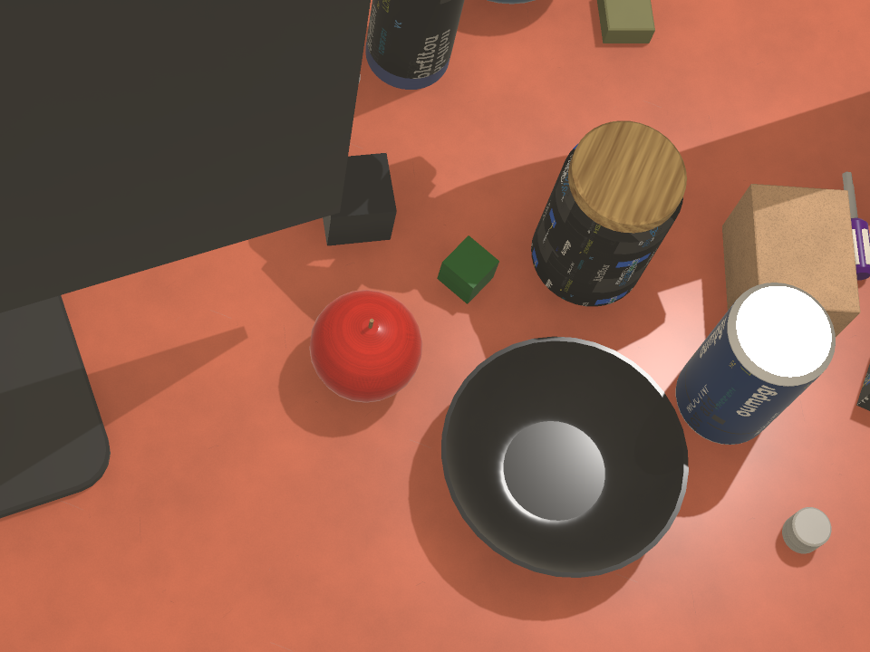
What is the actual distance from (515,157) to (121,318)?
29.3 cm

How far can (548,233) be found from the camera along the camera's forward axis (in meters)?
0.967

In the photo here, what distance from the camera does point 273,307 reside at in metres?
0.987

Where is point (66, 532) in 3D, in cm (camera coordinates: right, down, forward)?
(-22.4, 12.5, 91.5)

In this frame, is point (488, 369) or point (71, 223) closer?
point (71, 223)

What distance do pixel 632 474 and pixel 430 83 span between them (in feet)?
1.021

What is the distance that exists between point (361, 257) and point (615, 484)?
0.226 m

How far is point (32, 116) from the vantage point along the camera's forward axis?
67.4 cm

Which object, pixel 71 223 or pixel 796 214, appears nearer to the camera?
pixel 71 223

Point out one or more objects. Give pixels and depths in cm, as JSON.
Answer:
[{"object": "jar", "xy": [608, 213], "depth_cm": 89.9}, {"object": "cube", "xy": [468, 269], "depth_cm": 98.4}]

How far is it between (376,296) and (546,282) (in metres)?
0.132

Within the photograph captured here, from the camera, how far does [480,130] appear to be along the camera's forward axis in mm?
1056

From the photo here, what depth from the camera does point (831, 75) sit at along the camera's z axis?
1110mm

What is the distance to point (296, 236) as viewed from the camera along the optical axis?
100.8cm

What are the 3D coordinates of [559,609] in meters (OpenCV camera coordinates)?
(0.077, 0.176, 0.934)

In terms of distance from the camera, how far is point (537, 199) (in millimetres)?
1041

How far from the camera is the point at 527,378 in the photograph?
970 mm

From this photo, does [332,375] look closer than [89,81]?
No
